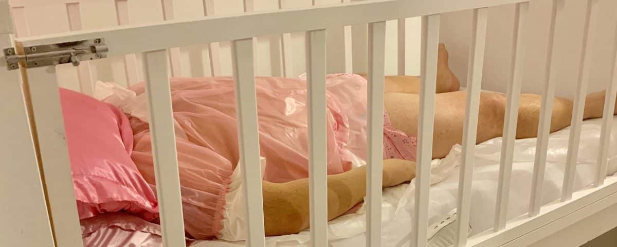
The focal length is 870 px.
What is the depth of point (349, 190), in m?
2.460
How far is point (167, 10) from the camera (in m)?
3.199
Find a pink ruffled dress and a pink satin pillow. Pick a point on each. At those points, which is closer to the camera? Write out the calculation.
Pink ruffled dress: pixel (275, 138), depth ≈ 258.8 cm
Pink satin pillow: pixel (103, 158), depth ≈ 219.8 cm
Depths: 219.8 < 258.8
Answer: pink satin pillow
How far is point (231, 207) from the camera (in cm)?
230.3
